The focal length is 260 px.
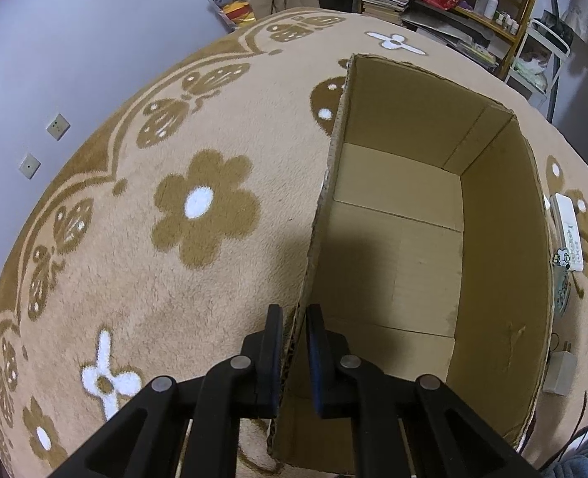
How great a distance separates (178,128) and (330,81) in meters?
0.20

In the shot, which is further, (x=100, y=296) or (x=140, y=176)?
(x=140, y=176)

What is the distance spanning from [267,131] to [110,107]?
102.6 centimetres

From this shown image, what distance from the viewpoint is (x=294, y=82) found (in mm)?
284

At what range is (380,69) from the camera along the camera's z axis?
0.15 metres

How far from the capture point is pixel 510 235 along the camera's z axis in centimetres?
13.5

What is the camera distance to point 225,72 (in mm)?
316

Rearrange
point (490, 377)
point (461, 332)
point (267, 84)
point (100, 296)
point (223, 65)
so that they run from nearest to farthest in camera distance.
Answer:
point (490, 377), point (461, 332), point (100, 296), point (267, 84), point (223, 65)

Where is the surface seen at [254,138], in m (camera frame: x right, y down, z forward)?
(-0.042, -0.106, 0.254)

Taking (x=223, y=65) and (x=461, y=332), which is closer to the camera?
(x=461, y=332)

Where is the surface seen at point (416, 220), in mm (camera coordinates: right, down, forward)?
(110, -17, 213)

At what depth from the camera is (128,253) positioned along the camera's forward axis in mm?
217

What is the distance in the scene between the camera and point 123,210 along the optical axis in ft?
0.77

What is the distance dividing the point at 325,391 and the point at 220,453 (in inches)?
1.44

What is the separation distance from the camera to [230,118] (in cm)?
26.9

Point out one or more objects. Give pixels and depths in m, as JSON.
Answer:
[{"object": "box", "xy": [502, 241], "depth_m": 0.144}, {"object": "patterned rug", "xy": [131, 266], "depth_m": 0.212}]

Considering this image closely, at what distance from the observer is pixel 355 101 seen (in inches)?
7.25

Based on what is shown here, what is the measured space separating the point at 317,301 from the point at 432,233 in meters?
0.12
